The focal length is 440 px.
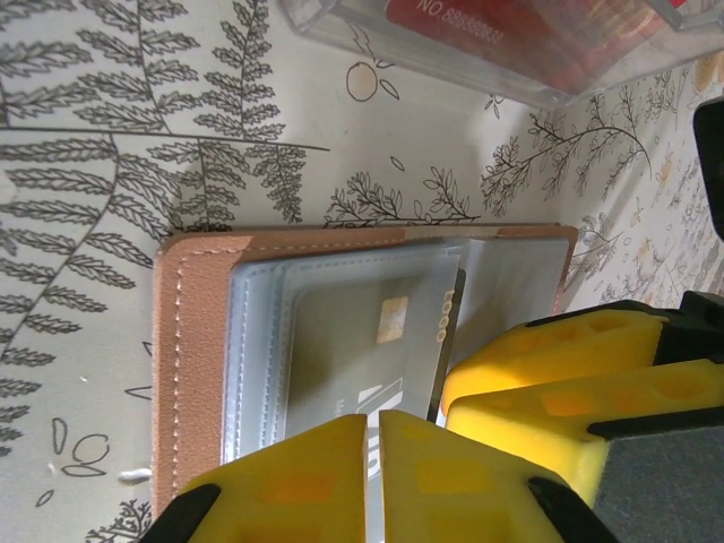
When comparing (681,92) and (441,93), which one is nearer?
(441,93)

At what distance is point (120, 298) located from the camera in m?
0.07

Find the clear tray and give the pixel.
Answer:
(453, 62)

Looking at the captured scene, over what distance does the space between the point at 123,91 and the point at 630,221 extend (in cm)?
24.8

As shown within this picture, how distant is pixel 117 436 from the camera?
80 millimetres

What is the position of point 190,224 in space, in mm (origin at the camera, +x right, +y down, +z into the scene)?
(-31, -8, 78)

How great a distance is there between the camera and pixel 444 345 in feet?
0.45

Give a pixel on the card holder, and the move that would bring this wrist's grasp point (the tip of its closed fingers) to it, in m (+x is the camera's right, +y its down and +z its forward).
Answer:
(187, 339), offset (-0.035, -0.022, -0.013)

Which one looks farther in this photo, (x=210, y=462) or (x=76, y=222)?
(x=210, y=462)

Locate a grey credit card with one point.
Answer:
[351, 328]

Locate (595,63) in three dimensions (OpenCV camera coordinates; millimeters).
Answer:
(63, -57, 119)

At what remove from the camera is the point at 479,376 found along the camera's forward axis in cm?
13.0

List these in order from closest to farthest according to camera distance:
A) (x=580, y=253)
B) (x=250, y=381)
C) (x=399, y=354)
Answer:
(x=250, y=381)
(x=399, y=354)
(x=580, y=253)

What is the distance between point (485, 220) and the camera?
0.14 meters

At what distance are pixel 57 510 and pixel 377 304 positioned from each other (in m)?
0.07

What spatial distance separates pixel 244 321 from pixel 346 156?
41 millimetres

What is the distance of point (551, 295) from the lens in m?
0.18

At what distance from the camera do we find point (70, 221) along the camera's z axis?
6.5 cm

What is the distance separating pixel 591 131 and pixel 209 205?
15.7 cm

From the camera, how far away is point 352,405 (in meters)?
0.11
